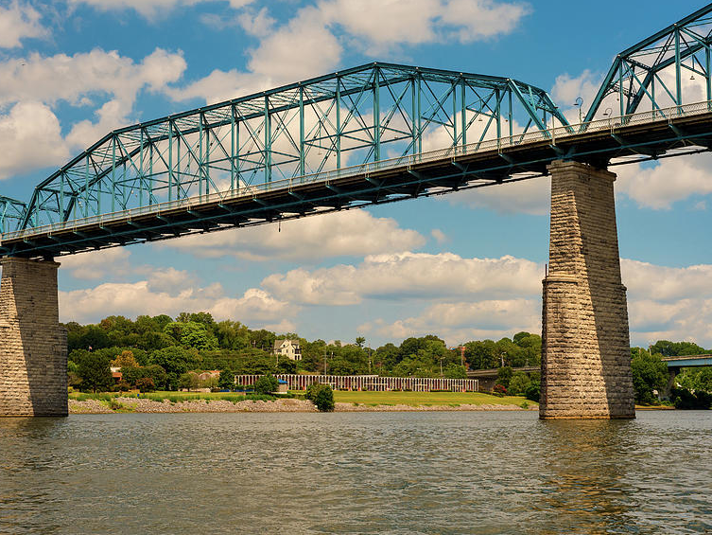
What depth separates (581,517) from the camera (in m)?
23.0

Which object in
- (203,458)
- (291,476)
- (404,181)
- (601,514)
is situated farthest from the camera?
(404,181)

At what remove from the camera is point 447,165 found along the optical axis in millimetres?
69105

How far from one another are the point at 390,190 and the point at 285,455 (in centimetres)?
3681

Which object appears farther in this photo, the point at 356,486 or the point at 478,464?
the point at 478,464

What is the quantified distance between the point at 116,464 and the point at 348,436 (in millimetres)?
23174

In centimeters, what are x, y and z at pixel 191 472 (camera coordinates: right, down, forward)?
(-647, 803, 3546)

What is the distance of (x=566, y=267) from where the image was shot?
58476mm

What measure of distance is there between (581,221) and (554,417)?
42.2 feet

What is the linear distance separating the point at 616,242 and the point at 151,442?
109 ft

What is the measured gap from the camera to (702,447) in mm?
44291

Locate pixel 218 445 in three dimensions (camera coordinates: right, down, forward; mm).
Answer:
(-7668, 9945, 50411)

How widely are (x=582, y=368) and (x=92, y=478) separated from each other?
1342 inches

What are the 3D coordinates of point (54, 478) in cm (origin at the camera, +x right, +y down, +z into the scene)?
(-1118, 782, 3348)

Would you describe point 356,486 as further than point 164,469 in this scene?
No

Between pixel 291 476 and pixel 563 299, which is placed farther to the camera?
pixel 563 299

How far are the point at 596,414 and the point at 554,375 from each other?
143 inches

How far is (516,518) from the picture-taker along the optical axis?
2313 centimetres

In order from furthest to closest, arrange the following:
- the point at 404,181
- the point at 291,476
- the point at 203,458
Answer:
the point at 404,181, the point at 203,458, the point at 291,476

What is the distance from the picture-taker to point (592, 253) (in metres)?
59.0

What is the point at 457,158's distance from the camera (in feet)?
223

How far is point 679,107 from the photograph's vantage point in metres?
55.9

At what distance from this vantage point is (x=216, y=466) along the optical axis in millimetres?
37639
